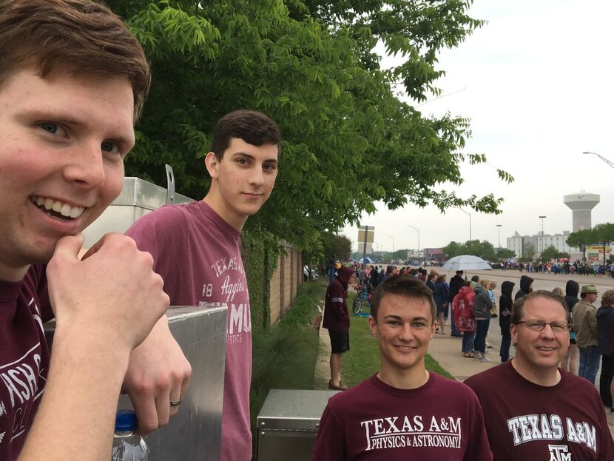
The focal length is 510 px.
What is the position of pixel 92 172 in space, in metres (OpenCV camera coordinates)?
(-0.36, -0.10, 0.88)

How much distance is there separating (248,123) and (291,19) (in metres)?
2.65

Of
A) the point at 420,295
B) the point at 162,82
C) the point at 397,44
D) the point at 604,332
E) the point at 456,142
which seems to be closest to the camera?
the point at 420,295

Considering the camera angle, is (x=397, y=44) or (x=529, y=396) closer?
(x=529, y=396)

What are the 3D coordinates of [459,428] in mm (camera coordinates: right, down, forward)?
(682, 886, 2299)

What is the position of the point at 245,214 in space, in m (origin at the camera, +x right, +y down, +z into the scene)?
(-0.26, -0.07, 2.18)

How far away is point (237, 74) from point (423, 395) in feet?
10.0

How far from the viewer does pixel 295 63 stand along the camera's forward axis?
416cm

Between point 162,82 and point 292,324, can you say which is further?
point 292,324

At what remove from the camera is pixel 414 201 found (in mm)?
12422

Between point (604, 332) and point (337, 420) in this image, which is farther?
point (604, 332)

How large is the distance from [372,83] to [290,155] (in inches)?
77.1

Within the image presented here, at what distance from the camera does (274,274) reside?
14.4 meters

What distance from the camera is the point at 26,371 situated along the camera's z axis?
33.9 inches

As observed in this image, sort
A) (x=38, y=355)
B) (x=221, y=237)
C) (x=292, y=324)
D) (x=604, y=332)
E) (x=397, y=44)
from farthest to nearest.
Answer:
(x=292, y=324) > (x=604, y=332) > (x=397, y=44) > (x=221, y=237) > (x=38, y=355)

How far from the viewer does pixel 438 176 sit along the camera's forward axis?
10086mm

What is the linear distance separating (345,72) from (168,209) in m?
3.06

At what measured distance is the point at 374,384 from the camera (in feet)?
8.07

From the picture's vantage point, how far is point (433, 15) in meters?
9.53

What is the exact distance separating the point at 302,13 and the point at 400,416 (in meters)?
5.90

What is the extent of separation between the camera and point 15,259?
871 mm

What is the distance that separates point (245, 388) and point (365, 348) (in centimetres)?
1043

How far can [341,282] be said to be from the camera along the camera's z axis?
9.17 metres
